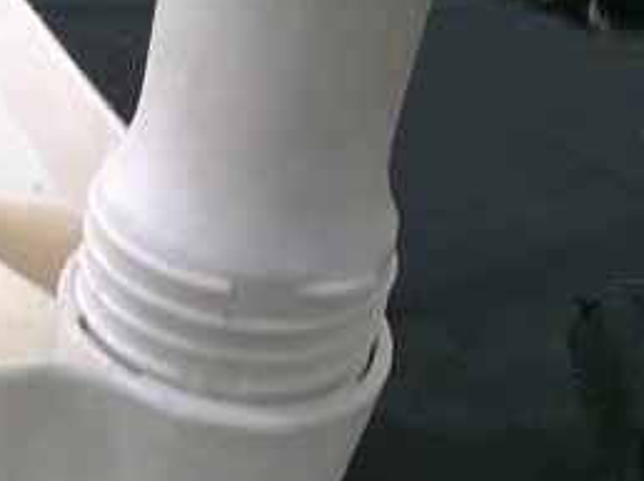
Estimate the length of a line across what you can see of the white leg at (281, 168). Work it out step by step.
Actual span ~ 4.1 cm
Edge pixels: (122, 145), (389, 185)
Apparent span = sqrt((389 - 122)**2 + (185 - 145)**2) = 270 px
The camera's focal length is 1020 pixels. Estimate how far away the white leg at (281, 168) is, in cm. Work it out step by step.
Depth = focal length * actual span / apparent span = 1020 * 4.1 / 270 = 15.5 cm
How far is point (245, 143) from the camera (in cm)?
14.0
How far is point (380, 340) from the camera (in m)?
0.175
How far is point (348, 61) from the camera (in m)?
0.134
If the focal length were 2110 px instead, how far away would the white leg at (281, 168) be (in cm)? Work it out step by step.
Depth = focal length * actual span / apparent span = 2110 * 4.1 / 270 = 32.0 cm
